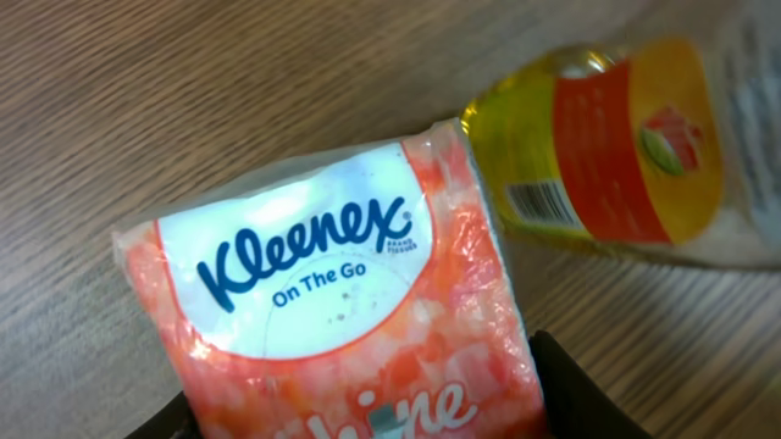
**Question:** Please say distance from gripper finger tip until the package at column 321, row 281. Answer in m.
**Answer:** It's 0.048 m.

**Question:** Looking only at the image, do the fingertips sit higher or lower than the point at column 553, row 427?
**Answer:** The fingertips are higher in the image.

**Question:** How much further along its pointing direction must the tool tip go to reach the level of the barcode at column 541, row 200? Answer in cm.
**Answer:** 3.9 cm.

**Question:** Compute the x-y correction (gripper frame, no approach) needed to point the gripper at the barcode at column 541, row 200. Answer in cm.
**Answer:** Go 4.6 cm right and 2.5 cm up.

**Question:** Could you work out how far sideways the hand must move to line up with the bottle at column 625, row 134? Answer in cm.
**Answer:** Estimate: 4.9 cm right.

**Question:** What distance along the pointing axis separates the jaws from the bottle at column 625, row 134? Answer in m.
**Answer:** That'd be 0.010 m.

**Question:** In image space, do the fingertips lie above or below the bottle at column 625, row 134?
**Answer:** In the picture, the fingertips are below the bottle at column 625, row 134.

